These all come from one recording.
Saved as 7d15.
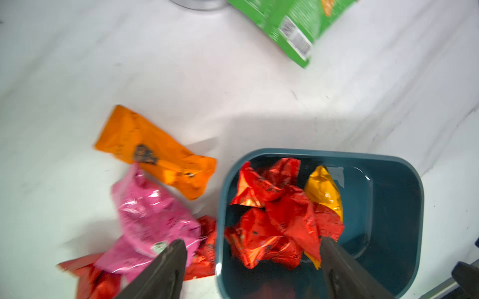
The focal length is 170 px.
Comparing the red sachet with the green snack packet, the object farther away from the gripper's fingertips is the green snack packet.
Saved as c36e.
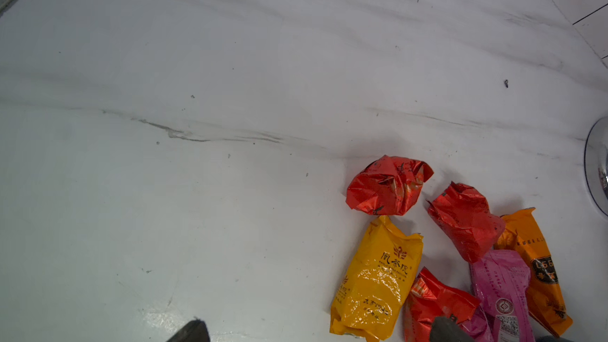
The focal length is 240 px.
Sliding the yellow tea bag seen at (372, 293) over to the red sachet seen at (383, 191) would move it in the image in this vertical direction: up.
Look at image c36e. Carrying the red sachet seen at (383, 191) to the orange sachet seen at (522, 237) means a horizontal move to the right in the frame.
